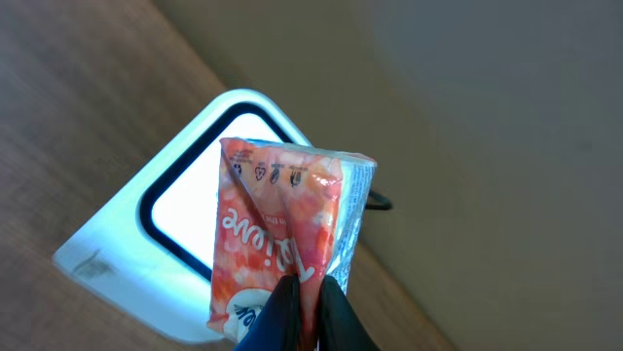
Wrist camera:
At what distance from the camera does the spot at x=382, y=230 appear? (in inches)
around 12.6 inches
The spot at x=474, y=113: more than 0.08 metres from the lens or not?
yes
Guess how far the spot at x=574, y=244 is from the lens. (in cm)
around 23.0 centimetres
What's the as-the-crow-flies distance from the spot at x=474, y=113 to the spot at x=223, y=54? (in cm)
around 19.4 centimetres
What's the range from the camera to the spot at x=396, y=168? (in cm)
around 25.8 centimetres
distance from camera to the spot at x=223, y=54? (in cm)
around 25.8 centimetres
